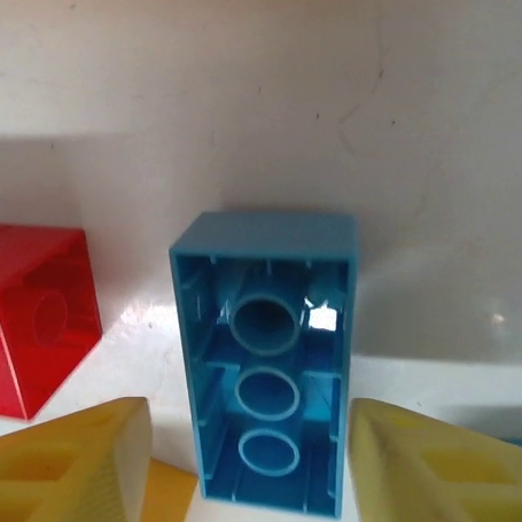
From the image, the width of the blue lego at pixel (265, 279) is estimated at 0.03 metres.
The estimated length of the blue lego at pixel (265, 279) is 0.06 metres.
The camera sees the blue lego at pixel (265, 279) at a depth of 0.08 metres.
